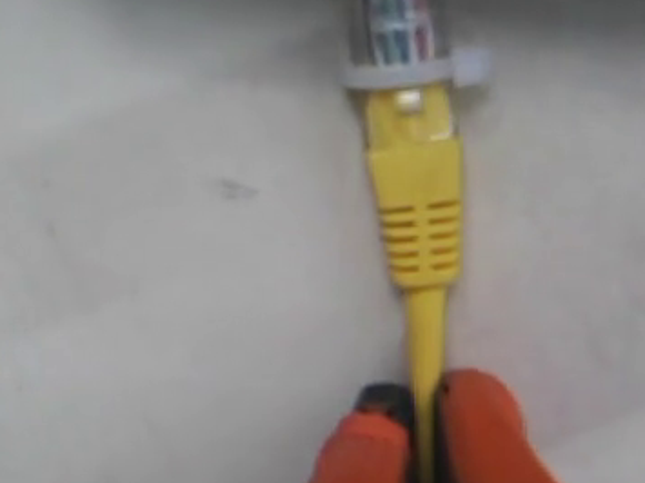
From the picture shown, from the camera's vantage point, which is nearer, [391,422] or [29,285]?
[391,422]

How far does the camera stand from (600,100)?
0.393ft

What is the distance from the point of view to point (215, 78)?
122mm

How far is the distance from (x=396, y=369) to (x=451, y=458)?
1.60 inches

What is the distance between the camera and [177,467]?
0.462ft

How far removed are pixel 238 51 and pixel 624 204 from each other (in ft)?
0.190

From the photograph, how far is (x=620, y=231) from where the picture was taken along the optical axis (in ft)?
0.412

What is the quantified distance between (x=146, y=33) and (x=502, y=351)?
6.7cm

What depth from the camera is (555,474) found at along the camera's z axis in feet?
0.455

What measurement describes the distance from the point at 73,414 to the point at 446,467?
66 millimetres

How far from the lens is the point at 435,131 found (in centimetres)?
11.1

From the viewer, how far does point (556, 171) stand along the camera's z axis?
0.123 m

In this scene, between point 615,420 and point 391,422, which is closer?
point 391,422

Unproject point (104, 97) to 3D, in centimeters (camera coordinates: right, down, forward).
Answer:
(-2.9, -1.9, 12.3)

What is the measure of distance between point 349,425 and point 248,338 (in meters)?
0.033

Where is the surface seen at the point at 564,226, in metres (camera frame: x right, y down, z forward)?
(0.035, -0.002, 0.126)

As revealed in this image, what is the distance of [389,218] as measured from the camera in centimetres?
11.4

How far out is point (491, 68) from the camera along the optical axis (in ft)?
0.391

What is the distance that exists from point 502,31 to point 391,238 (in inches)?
1.25

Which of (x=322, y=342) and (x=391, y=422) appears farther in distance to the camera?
(x=322, y=342)

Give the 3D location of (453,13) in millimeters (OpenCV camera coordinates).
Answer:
(17, -30, 117)
